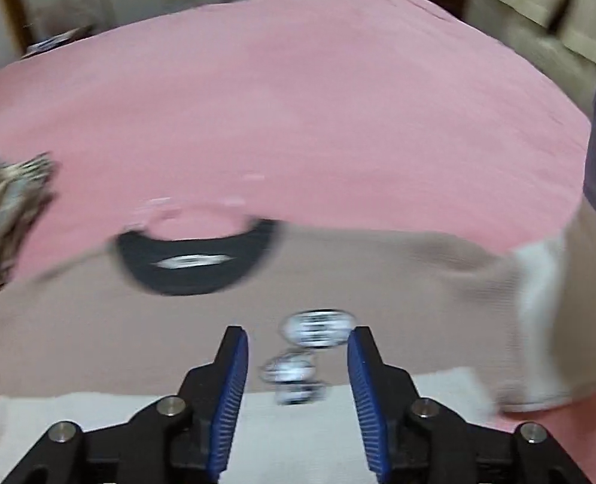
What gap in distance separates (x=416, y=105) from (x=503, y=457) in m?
0.503

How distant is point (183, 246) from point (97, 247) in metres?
0.098

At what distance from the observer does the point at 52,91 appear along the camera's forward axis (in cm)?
80.9

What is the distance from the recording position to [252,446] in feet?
0.721

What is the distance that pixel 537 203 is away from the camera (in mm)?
338

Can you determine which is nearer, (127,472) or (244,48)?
(127,472)

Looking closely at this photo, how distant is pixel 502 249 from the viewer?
12.13 inches

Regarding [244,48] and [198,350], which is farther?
[244,48]

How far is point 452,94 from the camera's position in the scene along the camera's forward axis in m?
0.498

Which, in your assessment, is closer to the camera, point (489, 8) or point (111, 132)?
point (111, 132)

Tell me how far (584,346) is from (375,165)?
0.288m

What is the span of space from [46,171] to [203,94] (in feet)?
0.951

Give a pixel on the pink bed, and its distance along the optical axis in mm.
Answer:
(325, 109), 495 mm

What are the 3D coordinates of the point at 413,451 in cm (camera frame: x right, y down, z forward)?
(2.5, 4.4, 6.6)

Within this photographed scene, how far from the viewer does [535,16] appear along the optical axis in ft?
3.075

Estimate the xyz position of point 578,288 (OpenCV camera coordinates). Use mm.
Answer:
(258, 42, 265)

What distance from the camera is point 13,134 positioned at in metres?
0.651

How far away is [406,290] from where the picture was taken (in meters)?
0.292

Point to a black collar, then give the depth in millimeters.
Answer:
(195, 261), 328 millimeters

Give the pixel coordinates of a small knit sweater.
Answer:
[234, 318]
